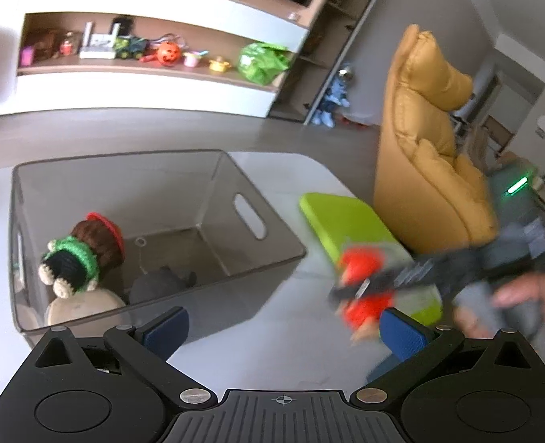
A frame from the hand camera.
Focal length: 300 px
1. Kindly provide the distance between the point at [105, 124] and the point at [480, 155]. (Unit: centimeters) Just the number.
432.7
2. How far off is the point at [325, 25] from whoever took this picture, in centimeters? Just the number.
193.1
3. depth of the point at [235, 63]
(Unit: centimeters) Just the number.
192.6
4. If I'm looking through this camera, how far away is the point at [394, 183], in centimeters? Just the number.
103.5
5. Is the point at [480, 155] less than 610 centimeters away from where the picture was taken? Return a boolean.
true
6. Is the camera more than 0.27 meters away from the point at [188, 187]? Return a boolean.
true
